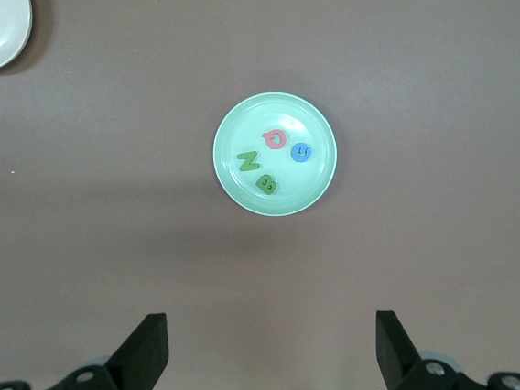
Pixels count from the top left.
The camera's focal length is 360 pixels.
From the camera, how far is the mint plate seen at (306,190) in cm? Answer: 58.9
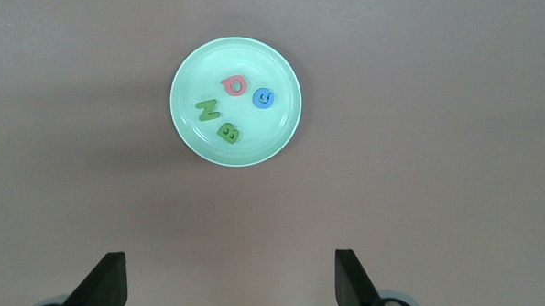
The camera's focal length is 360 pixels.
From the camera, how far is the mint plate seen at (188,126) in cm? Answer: 55.6
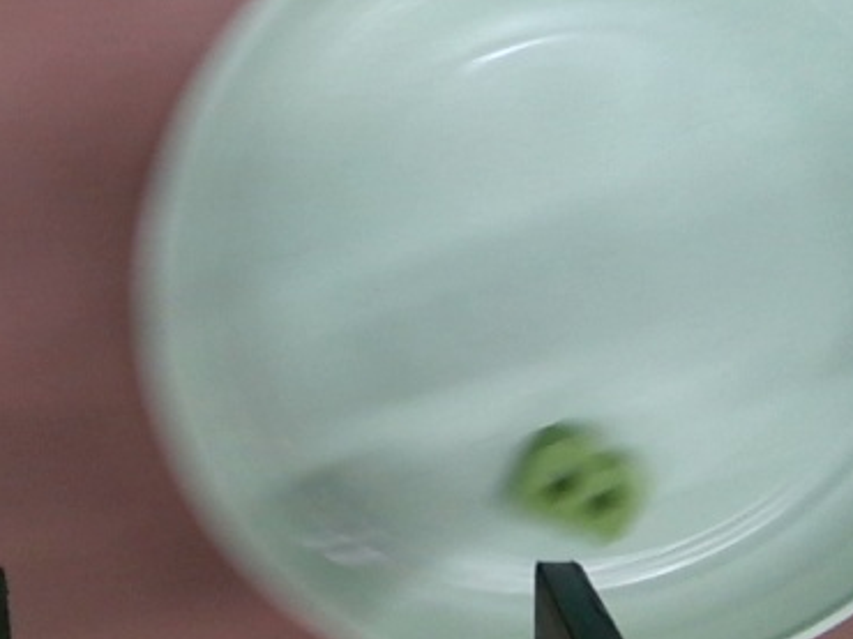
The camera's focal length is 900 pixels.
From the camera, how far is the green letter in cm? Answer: 22.4
